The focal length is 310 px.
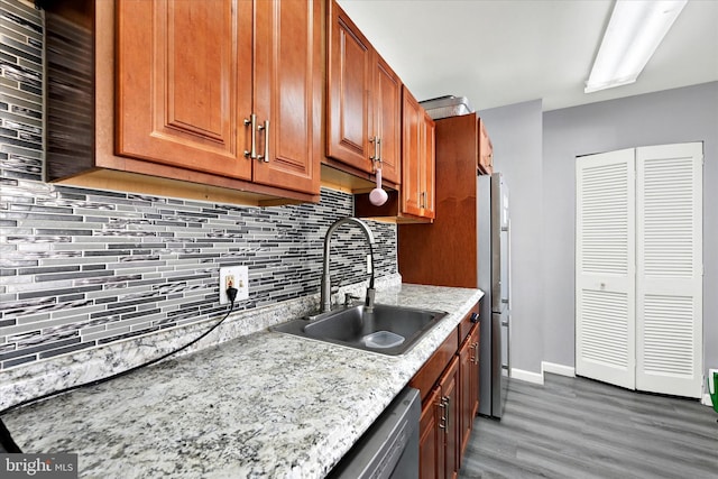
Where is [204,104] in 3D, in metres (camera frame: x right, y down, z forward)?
(-0.35, -0.31, 0.71)

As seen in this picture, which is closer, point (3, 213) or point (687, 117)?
point (3, 213)

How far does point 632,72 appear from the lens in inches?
90.7

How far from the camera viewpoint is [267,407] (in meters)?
0.63

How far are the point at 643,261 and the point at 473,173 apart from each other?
68.6 inches

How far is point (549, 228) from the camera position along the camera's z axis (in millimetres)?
3090

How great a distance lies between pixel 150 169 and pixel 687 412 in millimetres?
3642

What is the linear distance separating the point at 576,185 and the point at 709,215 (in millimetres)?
926

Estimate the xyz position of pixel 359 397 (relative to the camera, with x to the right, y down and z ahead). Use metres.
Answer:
(0.00, 0.34, 0.68)

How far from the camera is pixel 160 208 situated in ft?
2.98

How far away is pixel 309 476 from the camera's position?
0.47 m

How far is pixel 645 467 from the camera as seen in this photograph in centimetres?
176

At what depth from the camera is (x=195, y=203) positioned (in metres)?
1.00

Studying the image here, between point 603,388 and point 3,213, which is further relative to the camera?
point 603,388

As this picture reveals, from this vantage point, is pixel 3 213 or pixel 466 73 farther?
pixel 466 73

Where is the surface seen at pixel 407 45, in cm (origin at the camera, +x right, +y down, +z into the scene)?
(32, -127, 205)

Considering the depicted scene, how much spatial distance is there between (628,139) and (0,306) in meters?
3.91

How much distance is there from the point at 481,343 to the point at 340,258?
126 centimetres

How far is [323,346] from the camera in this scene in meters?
1.01

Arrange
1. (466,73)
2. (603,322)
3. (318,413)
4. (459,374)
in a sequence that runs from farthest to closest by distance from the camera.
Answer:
1. (603,322)
2. (466,73)
3. (459,374)
4. (318,413)

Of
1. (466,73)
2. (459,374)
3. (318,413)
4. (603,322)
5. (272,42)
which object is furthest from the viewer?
(603,322)

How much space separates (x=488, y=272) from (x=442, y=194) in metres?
0.65

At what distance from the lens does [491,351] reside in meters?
2.22
